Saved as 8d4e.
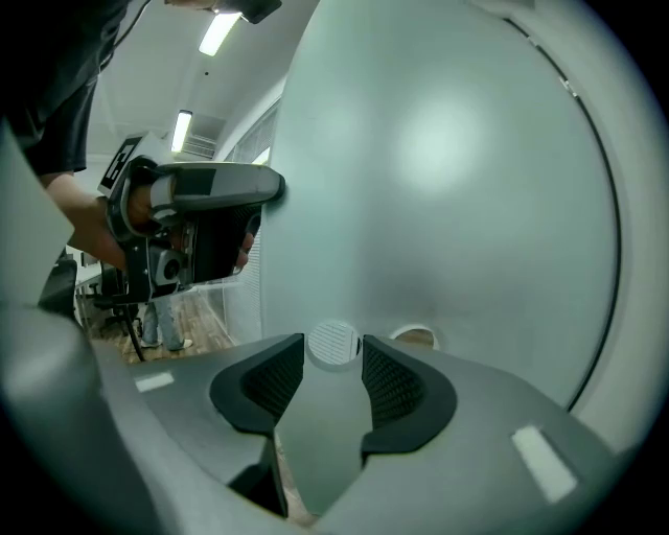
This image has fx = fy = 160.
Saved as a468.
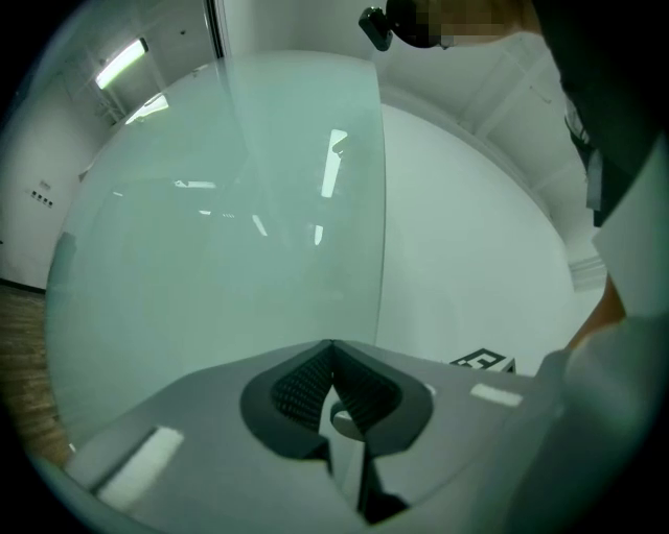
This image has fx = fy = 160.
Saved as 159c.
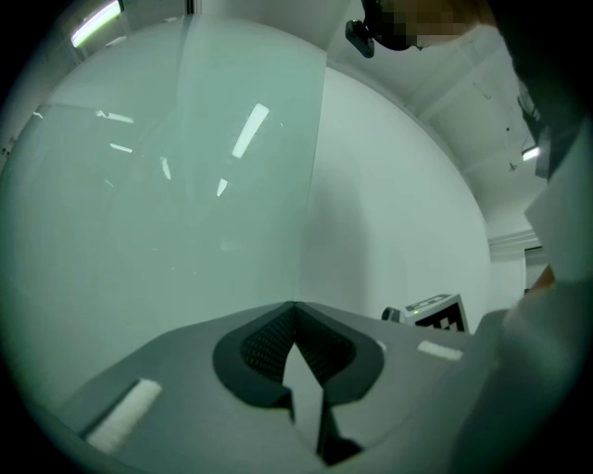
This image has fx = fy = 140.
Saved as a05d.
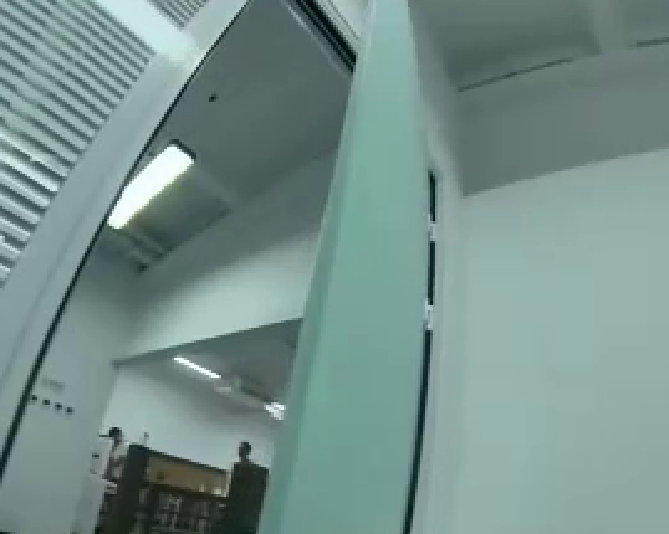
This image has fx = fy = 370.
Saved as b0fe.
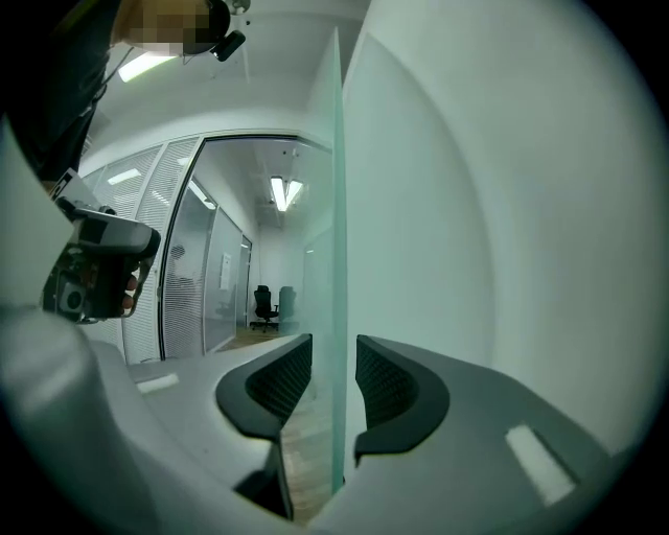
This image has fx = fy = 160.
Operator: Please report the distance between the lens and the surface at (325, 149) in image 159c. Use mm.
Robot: 399
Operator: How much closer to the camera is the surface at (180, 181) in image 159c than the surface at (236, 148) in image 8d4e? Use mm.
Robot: 954
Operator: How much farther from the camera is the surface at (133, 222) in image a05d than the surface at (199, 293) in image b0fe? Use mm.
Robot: 1585
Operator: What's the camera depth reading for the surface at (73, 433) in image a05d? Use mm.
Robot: 2422
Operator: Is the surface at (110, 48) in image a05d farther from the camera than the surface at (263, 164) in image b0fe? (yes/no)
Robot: no
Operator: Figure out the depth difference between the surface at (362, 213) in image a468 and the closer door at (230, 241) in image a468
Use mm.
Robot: 76
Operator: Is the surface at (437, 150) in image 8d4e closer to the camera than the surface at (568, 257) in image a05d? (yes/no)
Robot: yes
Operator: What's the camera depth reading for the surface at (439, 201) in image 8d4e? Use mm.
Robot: 347
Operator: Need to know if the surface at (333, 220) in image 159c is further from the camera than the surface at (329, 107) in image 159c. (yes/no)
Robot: no
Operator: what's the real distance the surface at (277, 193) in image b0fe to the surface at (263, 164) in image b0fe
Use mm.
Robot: 694
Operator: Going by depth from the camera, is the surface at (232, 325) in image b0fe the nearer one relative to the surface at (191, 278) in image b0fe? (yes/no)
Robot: no
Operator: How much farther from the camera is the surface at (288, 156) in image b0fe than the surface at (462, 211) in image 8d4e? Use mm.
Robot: 1920
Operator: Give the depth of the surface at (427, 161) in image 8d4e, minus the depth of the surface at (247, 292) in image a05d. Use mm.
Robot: -1768
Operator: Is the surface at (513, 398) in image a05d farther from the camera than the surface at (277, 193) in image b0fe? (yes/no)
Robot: no
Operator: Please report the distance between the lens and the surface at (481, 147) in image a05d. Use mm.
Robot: 1621
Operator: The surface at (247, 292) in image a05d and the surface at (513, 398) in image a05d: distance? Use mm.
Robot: 1563
